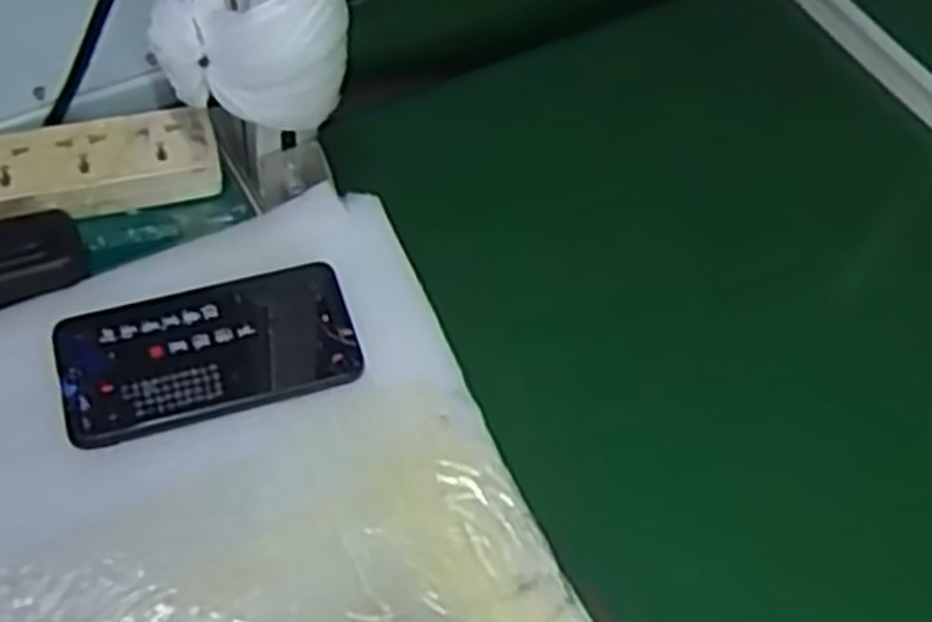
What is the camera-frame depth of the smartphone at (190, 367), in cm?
55.2
